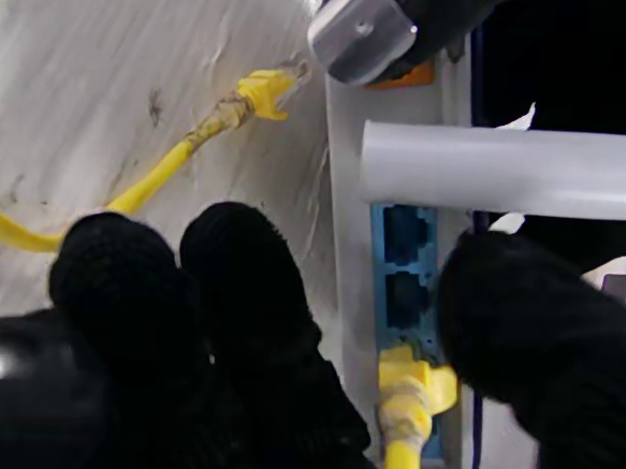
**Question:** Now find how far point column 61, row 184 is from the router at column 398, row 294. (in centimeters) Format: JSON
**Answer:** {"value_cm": 8.1}

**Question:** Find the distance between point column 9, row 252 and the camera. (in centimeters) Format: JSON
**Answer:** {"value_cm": 12.2}

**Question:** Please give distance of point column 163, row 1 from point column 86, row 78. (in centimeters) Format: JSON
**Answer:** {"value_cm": 3.8}

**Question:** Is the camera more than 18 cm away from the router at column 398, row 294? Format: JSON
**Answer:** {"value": false}

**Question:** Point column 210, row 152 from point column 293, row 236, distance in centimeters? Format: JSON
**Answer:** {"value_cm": 5.0}

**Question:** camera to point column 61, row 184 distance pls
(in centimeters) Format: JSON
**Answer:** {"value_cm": 13.3}

